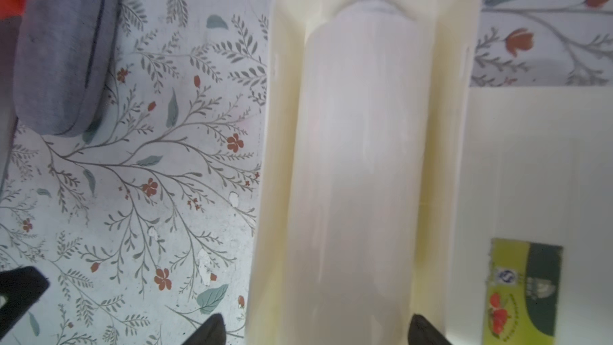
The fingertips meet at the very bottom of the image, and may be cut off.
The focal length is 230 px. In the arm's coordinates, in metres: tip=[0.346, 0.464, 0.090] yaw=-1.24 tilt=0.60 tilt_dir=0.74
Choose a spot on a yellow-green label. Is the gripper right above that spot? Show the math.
Yellow-green label: pixel (524, 264)
Going straight down, the gripper lands at: (319, 326)
Offset right in the image: about 0.092 m
Offset up in the image: about 0.024 m
Image right, in the arm's axes = (cos(yaw), sin(yaw)) = (cos(-1.24), sin(-1.24)) = (0.325, -0.946)
Image up, in the arm's axes = (-sin(yaw), cos(yaw)) = (0.946, 0.325)
Move = offset right * image right + offset up * image up = 0.092 * (0.325, -0.946) + 0.024 * (0.946, 0.325) = (0.053, -0.079) m
Target = tip + move = (0.346, 0.464) + (0.053, -0.079) = (0.399, 0.385) m
Distance to move = sqrt(0.053^2 + (-0.079)^2) = 0.095 m
Lined up (within 0.02 m)? 0.095 >= 0.02, so no
